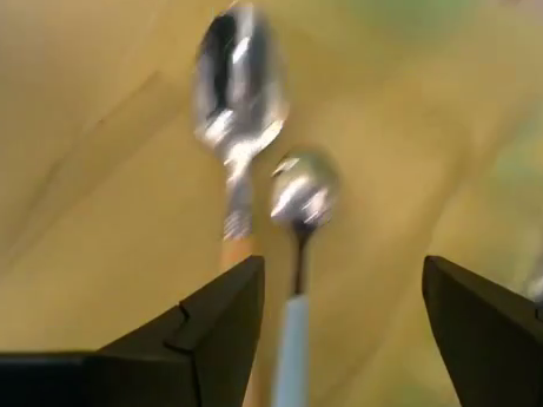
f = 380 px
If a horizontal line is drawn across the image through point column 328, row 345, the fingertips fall above it.
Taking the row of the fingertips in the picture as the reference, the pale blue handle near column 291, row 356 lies below it.
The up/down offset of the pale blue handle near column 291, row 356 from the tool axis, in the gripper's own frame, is 63 millimeters down.
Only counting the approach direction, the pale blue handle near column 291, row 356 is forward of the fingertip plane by 36 millimeters.
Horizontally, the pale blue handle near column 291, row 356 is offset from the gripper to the left.
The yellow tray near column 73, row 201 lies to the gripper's left.
